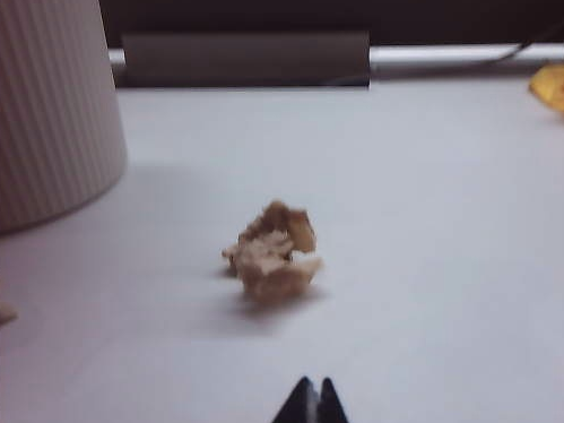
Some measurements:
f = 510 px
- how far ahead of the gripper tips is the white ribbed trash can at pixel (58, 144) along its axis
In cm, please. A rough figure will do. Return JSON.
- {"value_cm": 29}
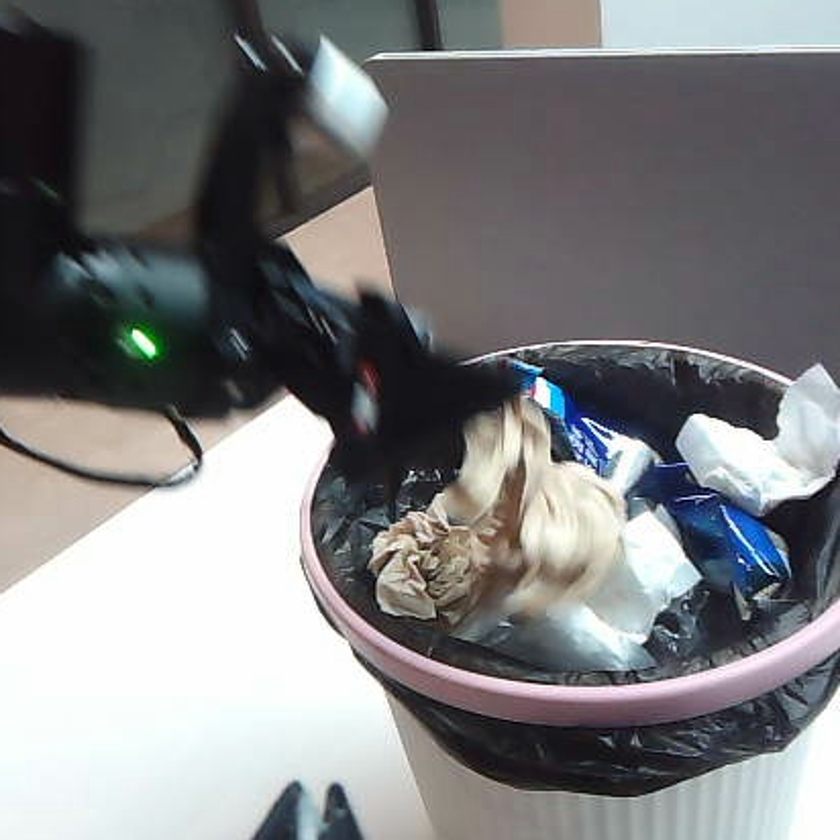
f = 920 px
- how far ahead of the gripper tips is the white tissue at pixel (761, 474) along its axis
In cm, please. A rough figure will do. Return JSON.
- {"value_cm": 26}
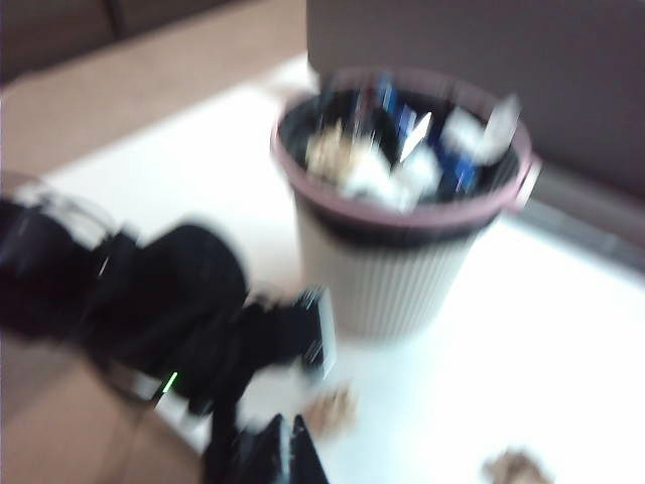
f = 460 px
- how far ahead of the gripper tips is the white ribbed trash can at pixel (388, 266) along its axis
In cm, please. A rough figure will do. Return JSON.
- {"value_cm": 29}
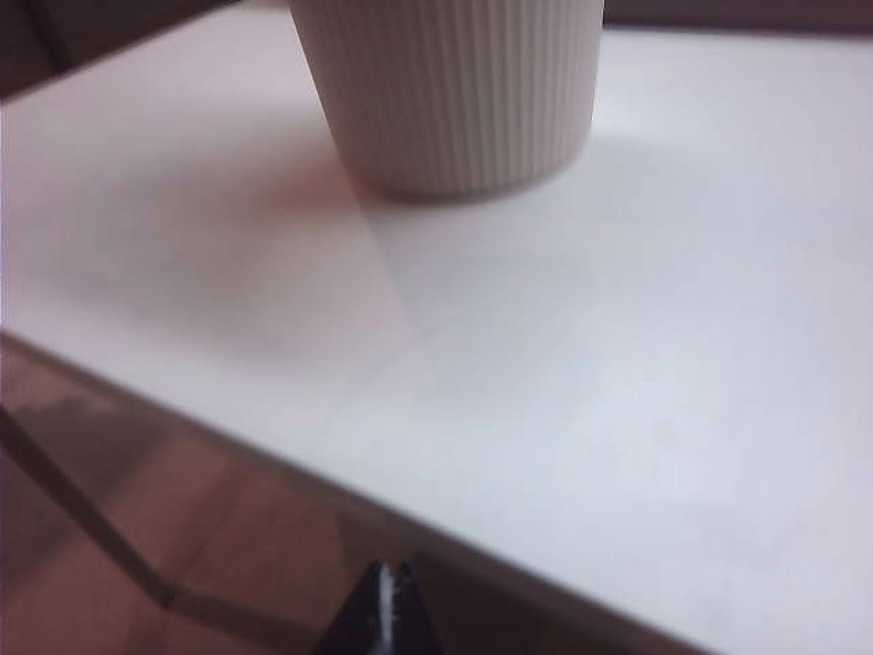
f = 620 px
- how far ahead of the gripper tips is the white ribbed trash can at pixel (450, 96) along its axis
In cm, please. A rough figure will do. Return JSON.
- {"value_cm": 31}
